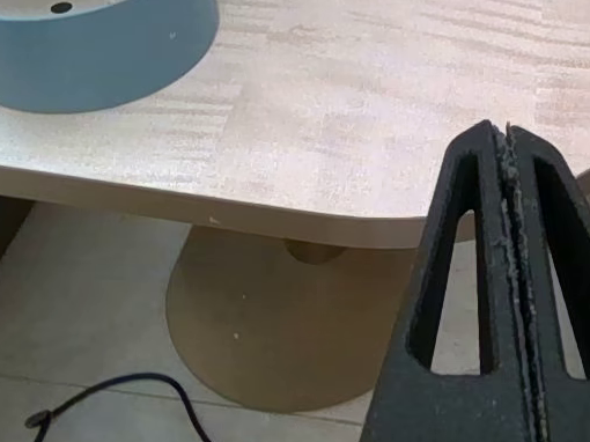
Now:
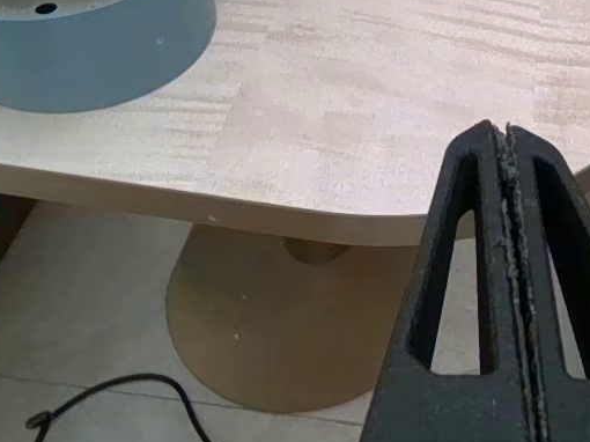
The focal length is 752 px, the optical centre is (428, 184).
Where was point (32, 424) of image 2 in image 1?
[32, 423]
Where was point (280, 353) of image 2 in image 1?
[280, 353]
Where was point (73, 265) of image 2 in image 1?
[73, 264]
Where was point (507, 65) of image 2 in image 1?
[509, 66]
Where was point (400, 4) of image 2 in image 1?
[402, 4]
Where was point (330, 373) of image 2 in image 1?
[330, 373]
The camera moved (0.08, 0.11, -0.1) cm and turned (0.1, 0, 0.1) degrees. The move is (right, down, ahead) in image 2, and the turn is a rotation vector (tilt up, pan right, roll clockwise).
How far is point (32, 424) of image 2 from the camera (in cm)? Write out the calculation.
Same point in image 1: (32, 423)
Lens distortion: small
Without the rotation = (32, 423) rotated by (-0.1, 0, -0.1) degrees = (32, 425)
Disparity in y = 425 - 424 = 1 px, too small to triangulate
Depth ≈ 93.5 cm
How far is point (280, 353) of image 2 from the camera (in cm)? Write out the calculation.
Same point in image 1: (280, 353)
Lens distortion: small
Without the rotation = (280, 353) rotated by (-0.1, 0, -0.1) degrees = (280, 355)
Disparity in y = 355 - 353 = 2 px, too small to triangulate
Depth ≈ 100.9 cm
